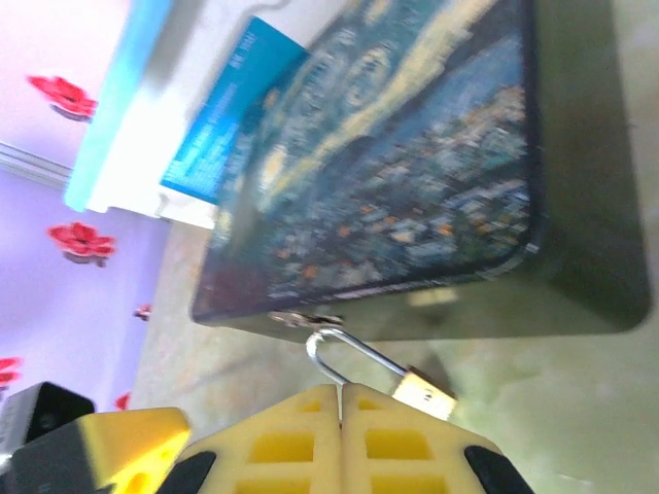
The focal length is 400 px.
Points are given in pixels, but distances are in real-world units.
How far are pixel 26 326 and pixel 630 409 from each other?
2.770 ft

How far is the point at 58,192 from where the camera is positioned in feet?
2.638

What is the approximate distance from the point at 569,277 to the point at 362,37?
15.3cm

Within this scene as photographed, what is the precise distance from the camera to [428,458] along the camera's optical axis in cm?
6.3

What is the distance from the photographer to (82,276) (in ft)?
2.542

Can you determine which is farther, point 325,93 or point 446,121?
point 325,93

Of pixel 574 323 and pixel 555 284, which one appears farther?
pixel 574 323

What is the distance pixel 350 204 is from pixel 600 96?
129 mm

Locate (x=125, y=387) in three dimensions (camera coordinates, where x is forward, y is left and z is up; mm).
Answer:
(745, 388, -262)

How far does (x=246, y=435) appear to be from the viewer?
0.069m

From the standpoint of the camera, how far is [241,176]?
0.284 meters

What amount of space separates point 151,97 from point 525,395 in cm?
31.4

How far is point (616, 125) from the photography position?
0.566 feet

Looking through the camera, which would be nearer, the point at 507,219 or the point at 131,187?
the point at 507,219

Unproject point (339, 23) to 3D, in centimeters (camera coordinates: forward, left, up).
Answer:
(23.1, -0.4, 13.0)

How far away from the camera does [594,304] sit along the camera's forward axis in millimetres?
126

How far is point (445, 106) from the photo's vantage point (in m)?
0.133

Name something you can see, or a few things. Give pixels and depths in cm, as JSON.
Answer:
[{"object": "padlock", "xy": [421, 393], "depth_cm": 18.8}]
